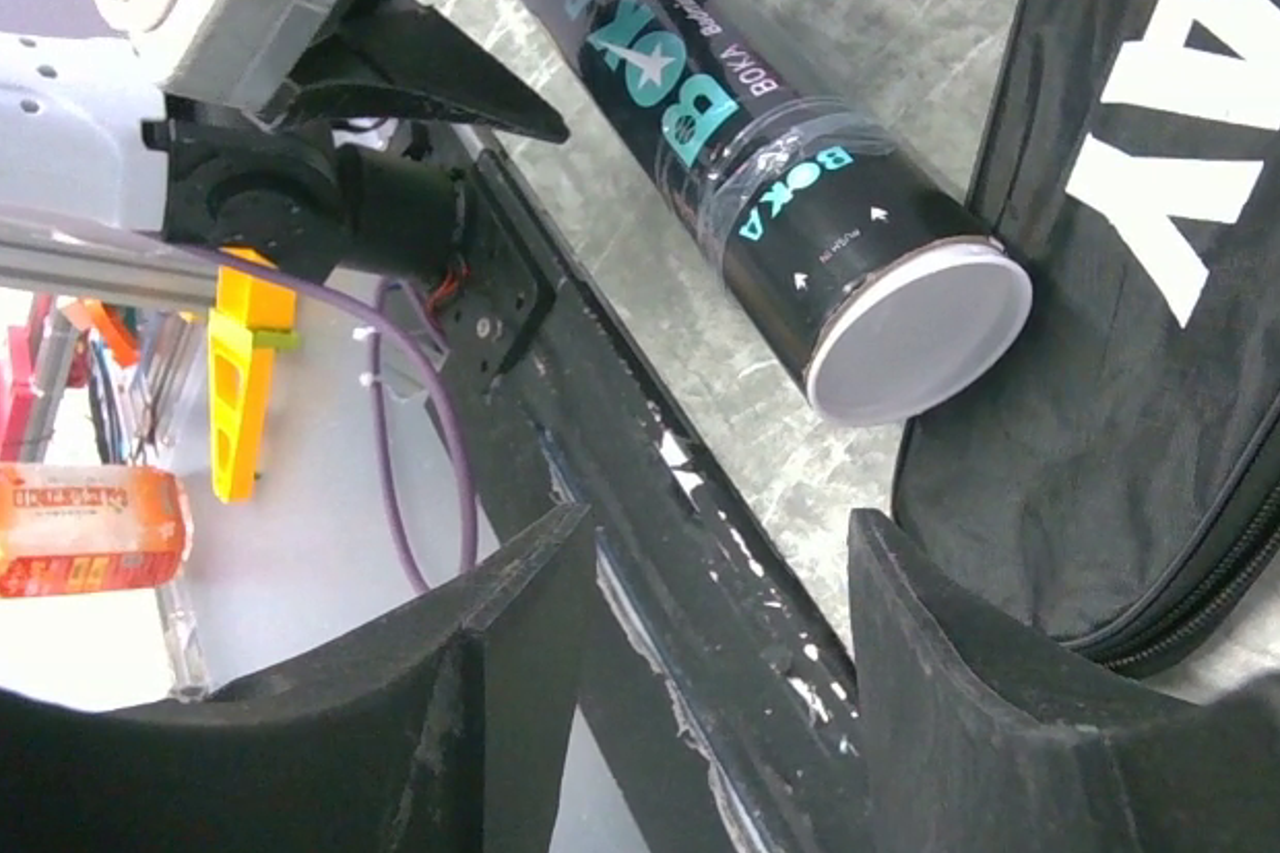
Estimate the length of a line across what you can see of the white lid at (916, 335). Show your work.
Real size: about 6.3 cm
Endpoints: (817, 410), (1014, 262)
Size in pixels = sqrt((1014 - 817)^2 + (410 - 262)^2) = 246 px
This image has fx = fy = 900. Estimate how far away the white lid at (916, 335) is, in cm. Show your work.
Depth = focal length * real size / size in pixels = 900 * 6.3 / 246 = 23.0 cm
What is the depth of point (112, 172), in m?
0.352
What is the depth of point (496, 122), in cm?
32.6
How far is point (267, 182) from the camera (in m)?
0.379
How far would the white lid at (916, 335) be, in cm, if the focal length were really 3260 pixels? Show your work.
Depth = focal length * real size / size in pixels = 3260 * 6.3 / 246 = 83.5 cm
